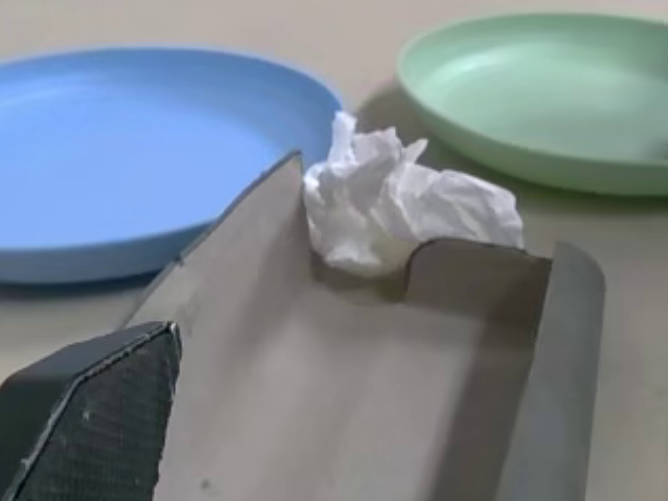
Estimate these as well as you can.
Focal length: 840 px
Operator: What's the depth to point (229, 381)? Use a full sentence.
Robot: Measured from the camera, point (229, 381) is 0.22 metres away.
Operator: Where along the depth axis is point (11, 301), counting from the camera? Use a full sentence.
Robot: In this image, the depth of point (11, 301) is roughly 0.27 metres.
Operator: Order point (273, 117) and point (639, 449) by distance to the camera: which is closest? Use a full sentence.
Robot: The nearer to the camera, of point (273, 117) and point (639, 449), is point (639, 449).
Operator: How far back from the lens is point (265, 75)? Use a full sentence.
Robot: From where the picture was taken, point (265, 75) is about 0.38 metres away.
